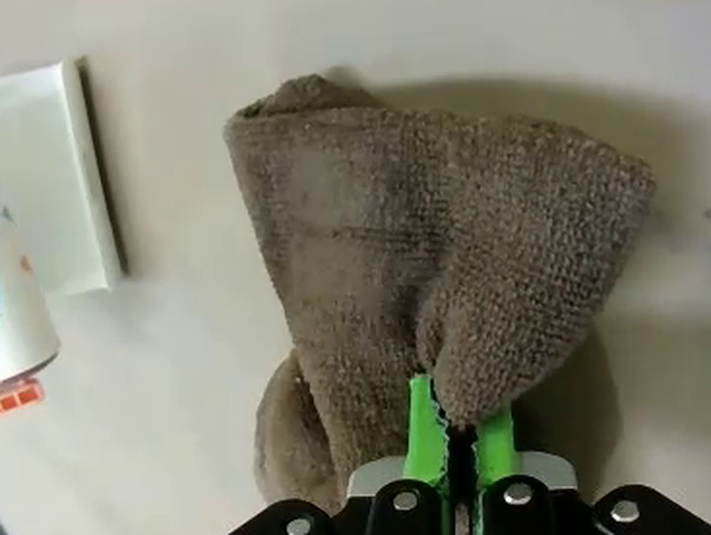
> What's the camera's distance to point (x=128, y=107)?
I'd estimate 0.279m.
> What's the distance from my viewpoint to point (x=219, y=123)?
The camera is 0.243m from point (x=219, y=123).
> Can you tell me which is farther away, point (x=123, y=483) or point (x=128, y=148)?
Point (x=123, y=483) is the farther one.
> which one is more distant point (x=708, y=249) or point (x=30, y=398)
Looks like point (x=30, y=398).
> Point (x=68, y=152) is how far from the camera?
Point (x=68, y=152) sits about 0.292m away.
